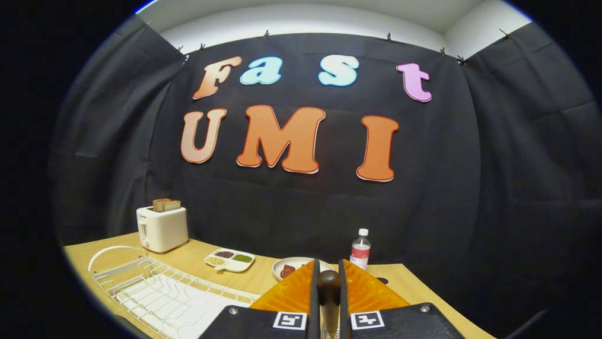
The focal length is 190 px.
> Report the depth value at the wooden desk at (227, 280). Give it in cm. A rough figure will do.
44 cm
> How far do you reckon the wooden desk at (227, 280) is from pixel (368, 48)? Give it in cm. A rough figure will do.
127 cm
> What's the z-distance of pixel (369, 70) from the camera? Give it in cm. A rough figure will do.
77 cm
